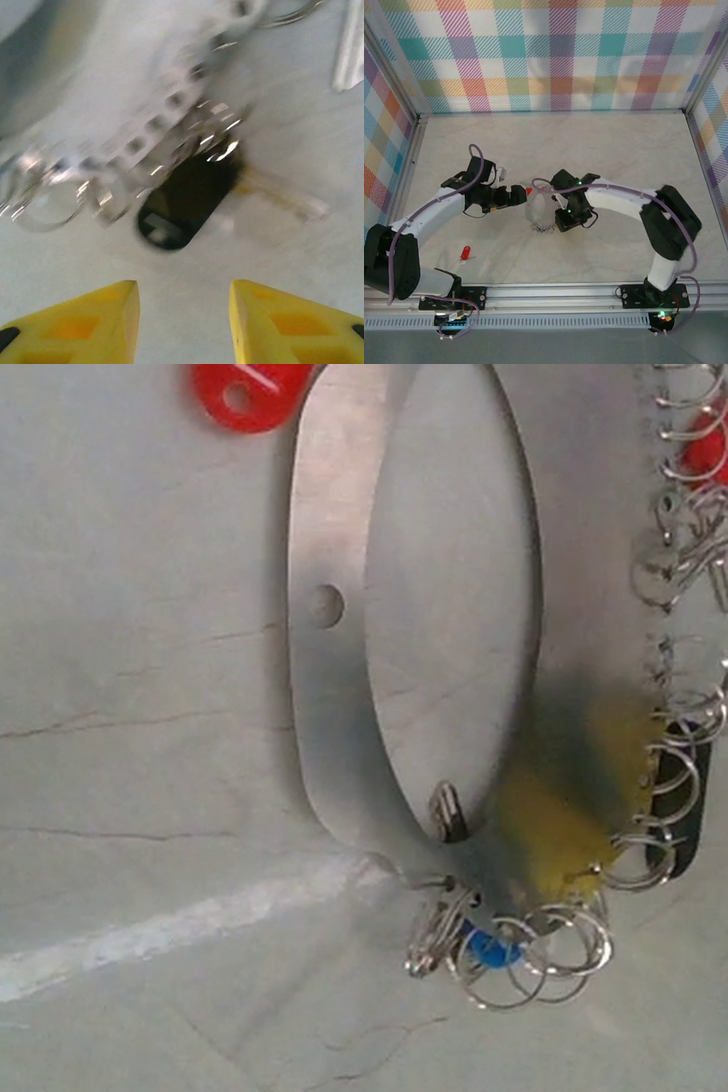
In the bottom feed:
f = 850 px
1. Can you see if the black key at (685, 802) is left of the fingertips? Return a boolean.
False
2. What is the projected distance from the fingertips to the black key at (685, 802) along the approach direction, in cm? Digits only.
13.6
